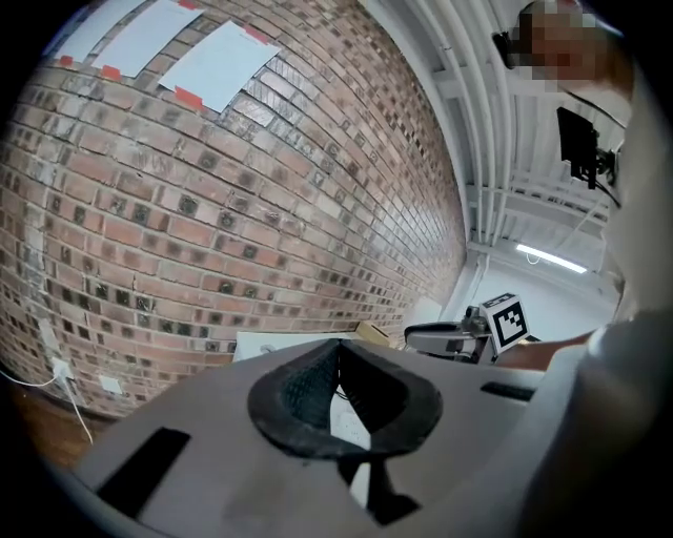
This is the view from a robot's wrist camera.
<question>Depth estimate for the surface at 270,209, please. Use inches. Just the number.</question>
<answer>17.2</answer>
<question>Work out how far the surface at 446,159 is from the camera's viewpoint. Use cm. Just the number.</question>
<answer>106.5</answer>
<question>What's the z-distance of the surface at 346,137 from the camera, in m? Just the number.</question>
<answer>0.493</answer>
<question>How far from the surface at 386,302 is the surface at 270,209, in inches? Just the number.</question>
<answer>37.5</answer>
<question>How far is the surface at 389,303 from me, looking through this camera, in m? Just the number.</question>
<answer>1.123</answer>
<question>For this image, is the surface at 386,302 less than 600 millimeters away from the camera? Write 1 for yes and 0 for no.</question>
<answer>0</answer>
